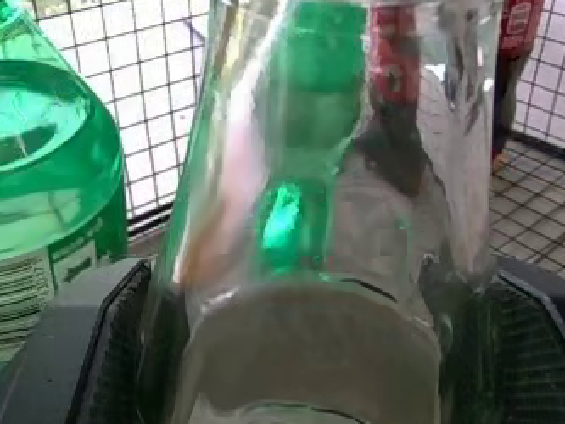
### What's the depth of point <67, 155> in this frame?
approx. 13.2 cm

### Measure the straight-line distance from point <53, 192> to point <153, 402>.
approx. 6.5 cm

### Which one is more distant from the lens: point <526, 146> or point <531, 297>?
point <526, 146>

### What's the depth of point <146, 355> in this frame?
approx. 8.0 cm

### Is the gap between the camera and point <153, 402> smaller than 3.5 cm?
no

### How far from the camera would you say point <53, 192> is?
approx. 12.9 cm

